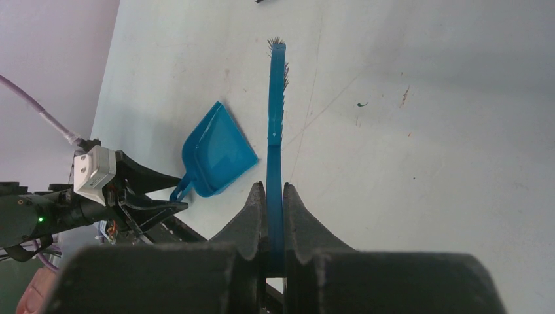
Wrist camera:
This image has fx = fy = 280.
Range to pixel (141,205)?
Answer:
0.399 m
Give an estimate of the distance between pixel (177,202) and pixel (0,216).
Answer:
0.203 m
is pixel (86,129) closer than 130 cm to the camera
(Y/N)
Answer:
Y
